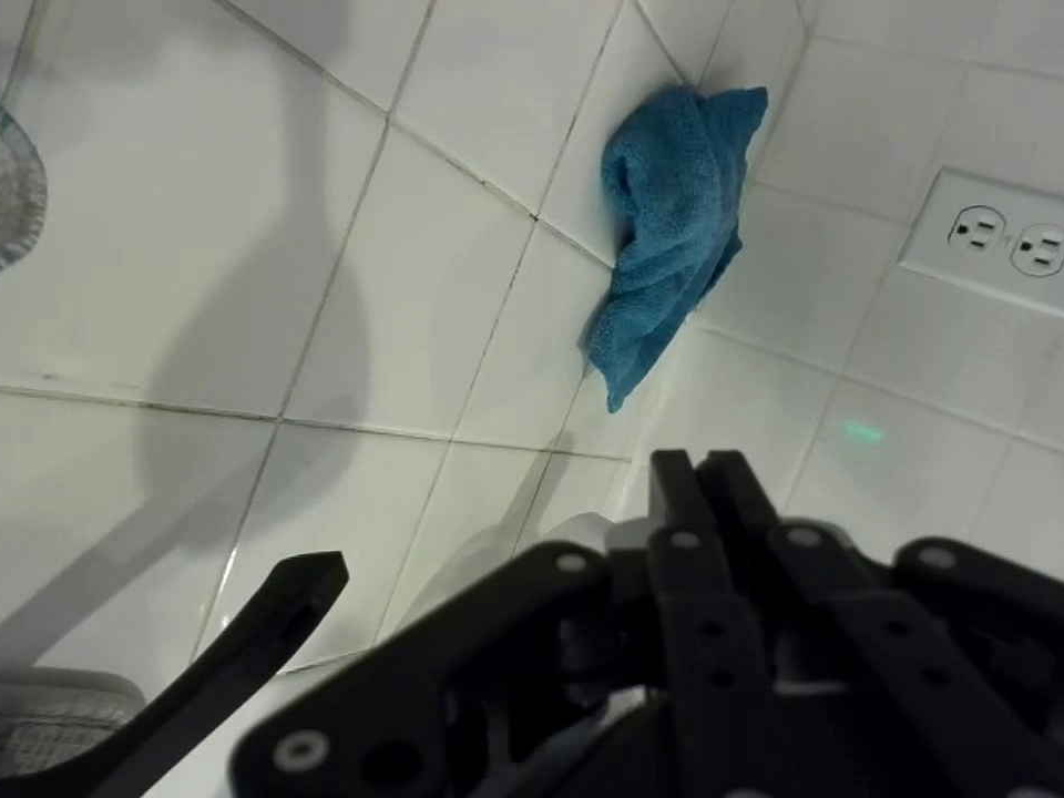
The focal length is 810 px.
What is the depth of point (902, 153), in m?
0.539
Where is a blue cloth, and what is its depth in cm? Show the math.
Pixel: (672, 159)
Endpoints: (639, 381), (691, 91)
Size in pixels = √((691 - 639)² + (381 - 91)²) = 295 px
True size ≈ 16.3 cm
Distance from the camera = focal length · true size / size in pixels = 810 · 16.3 / 295 = 44.8 cm
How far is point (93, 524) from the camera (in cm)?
24.8
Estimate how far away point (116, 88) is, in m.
0.206
